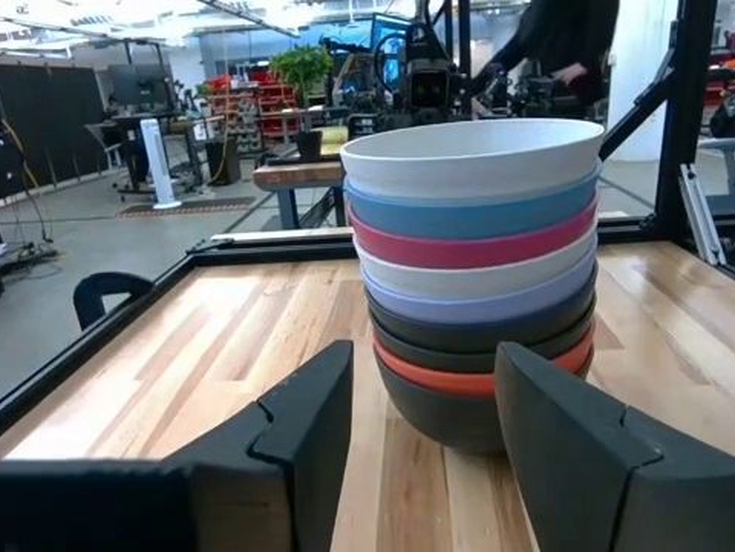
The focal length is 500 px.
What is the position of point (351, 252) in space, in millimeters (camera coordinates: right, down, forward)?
(-24, -37, 780)

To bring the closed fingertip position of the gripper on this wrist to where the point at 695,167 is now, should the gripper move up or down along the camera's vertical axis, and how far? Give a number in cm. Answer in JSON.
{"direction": "up", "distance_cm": 17.4}

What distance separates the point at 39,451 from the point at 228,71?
5971mm

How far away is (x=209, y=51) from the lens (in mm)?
5686

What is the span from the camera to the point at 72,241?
15.475 feet

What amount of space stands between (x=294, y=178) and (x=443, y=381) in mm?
1646

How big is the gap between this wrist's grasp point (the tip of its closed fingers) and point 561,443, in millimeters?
40

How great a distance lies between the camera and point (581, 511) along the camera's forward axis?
0.066 metres

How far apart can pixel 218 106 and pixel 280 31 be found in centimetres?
117.0

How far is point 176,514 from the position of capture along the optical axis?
0.037m

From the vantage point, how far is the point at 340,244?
31.55 inches

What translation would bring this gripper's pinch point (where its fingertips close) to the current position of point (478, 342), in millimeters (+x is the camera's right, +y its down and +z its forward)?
(46, 16, 161)

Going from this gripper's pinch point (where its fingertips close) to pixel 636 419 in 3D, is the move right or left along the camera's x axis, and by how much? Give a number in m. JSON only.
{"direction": "right", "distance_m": 0.023}

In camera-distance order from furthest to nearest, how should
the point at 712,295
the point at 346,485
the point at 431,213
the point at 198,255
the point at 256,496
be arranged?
the point at 198,255 → the point at 712,295 → the point at 346,485 → the point at 431,213 → the point at 256,496

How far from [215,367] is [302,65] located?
5.749 feet

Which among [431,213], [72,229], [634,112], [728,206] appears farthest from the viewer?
[72,229]

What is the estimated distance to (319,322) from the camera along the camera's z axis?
573 millimetres

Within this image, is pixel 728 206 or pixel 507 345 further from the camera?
pixel 728 206

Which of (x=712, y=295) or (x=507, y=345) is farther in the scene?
(x=712, y=295)

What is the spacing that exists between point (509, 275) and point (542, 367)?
6.76 inches

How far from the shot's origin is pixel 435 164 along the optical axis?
0.765ft

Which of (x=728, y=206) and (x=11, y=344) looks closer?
(x=728, y=206)

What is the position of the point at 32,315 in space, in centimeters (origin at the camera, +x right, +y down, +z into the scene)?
(-204.8, 23.9, 310.0)

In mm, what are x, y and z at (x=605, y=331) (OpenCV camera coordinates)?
(242, 57, 492)

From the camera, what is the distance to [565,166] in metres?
0.238

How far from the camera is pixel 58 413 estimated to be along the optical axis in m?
0.443

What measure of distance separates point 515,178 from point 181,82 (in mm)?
6442
